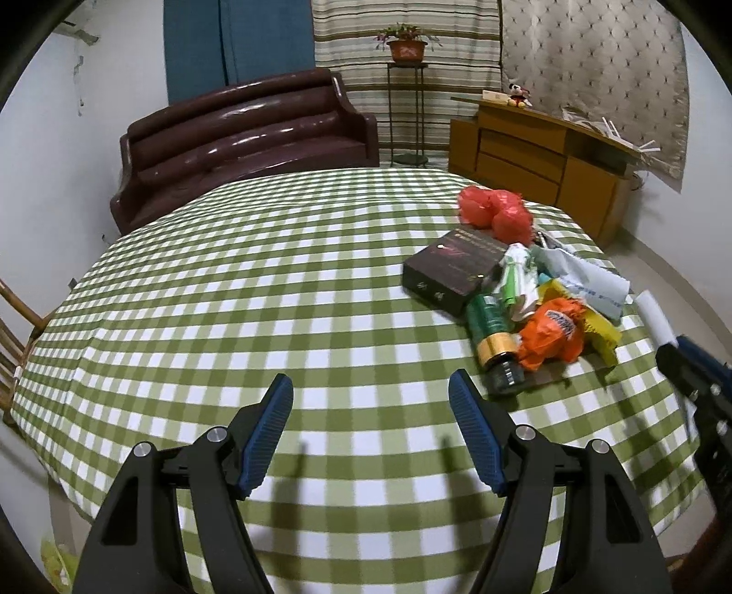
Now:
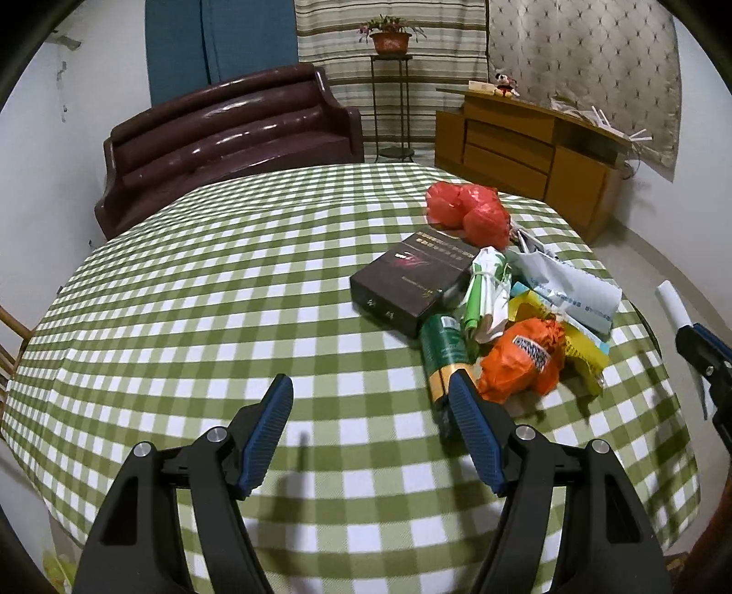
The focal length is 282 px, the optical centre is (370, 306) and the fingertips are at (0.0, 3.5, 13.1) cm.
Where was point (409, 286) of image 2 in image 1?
[455, 271]
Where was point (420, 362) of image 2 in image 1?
[466, 335]
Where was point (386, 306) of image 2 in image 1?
[436, 287]
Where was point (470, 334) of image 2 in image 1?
[509, 310]
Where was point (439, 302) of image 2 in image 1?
[479, 287]
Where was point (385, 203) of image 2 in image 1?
[419, 204]
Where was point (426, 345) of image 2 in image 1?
[472, 319]
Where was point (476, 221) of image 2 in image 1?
[505, 221]
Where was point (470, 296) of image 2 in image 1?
[507, 281]
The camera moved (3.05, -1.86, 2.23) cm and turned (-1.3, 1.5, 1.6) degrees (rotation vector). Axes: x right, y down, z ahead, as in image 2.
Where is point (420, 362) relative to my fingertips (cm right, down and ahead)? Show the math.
Match in image 1: (466, 335)
Lens distortion: too large to triangulate
Depth by eye ≈ 16.1 cm
Right of the camera ≈ 3.0 cm
Down from the camera ≈ 3.3 cm
Offset = (right, down, depth) - fingertips = (3.0, 3.3, 16.1) - (0.0, 3.5, 13.1) = (3.0, -0.2, 3.0) cm
Between the fingers? no
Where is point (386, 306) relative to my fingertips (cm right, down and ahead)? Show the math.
Match in image 1: (436, 287)
Lens distortion: small
With the camera's turn undone = (436, 287) rotated by (1.3, -1.5, -1.6) degrees = (428, 279)
Shift in x = 428 - 386 = 42 px
Pixels from centre = 428 - 370 = 58 px
Depth = (focal length × move right - pixels from centre × move ahead) / shift = (282 × 3.05 - 58 × 2.23) / 42 = (860.1 - 129.34) / 42 = 730.76 / 42 = 17.4 cm
Right of the camera = (x - centre x) × depth / focal length = (386 - 370) × 17.4 / 282 = 1.0 cm
Down from the camera = (y - centre y) × depth / focal length = (306 - 306) × 17.4 / 282 = 0.0 cm
Offset = (right, down, depth) - fingertips = (1.0, 0.0, 17.4) - (0.0, 3.5, 13.1) = (1.0, -3.5, 4.3) cm
Between the fingers? no
